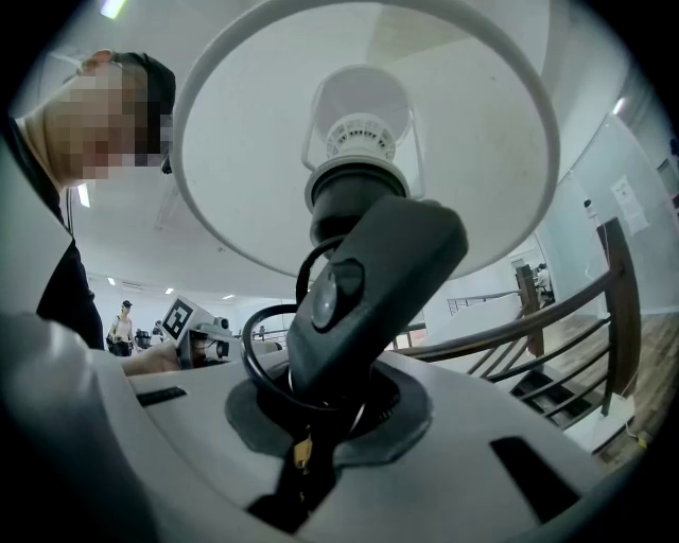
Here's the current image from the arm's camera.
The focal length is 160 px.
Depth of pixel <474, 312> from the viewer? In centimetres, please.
175
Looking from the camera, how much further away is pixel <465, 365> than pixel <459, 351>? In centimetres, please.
110
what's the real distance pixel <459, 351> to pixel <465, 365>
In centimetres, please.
188
